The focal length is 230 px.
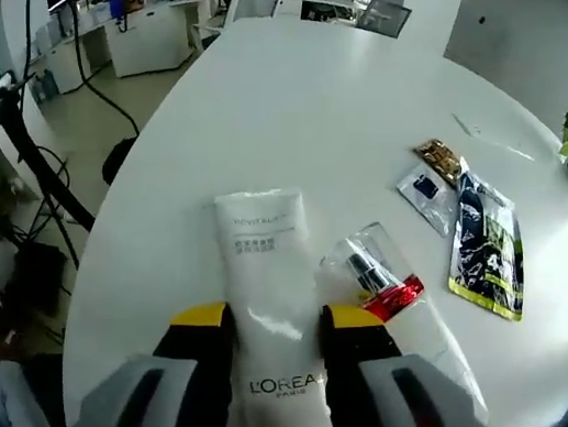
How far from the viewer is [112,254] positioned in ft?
0.439

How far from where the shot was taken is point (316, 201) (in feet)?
0.563

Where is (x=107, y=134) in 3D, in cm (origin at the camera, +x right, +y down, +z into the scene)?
(-137.0, -58.6, 132.8)

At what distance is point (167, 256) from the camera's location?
13.9 centimetres

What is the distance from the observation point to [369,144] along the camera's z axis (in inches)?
8.40

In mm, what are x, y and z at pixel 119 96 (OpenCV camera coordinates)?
(-1616, -1121, 1622)

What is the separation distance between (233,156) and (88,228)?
447 millimetres

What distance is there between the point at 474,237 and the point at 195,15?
2794mm

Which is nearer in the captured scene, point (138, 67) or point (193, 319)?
point (193, 319)

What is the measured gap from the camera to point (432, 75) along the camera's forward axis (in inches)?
15.66

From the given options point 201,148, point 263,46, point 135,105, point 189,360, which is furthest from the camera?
point 135,105

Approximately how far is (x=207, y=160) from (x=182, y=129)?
0.194 feet

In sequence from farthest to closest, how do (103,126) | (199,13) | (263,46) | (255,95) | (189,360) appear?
(199,13) > (103,126) > (263,46) > (255,95) > (189,360)

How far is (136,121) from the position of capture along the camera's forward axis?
4.587ft

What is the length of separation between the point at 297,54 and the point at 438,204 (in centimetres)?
34.3

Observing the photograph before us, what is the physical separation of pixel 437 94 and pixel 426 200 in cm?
31.3

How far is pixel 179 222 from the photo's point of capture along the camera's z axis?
0.504ft

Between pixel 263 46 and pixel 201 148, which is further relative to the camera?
pixel 263 46

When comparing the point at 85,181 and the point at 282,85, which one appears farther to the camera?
the point at 85,181

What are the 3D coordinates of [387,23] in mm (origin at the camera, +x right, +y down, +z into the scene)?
(845, -1493, 1244)

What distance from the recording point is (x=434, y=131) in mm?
246

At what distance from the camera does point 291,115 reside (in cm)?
23.1

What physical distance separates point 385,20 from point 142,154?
2062 mm
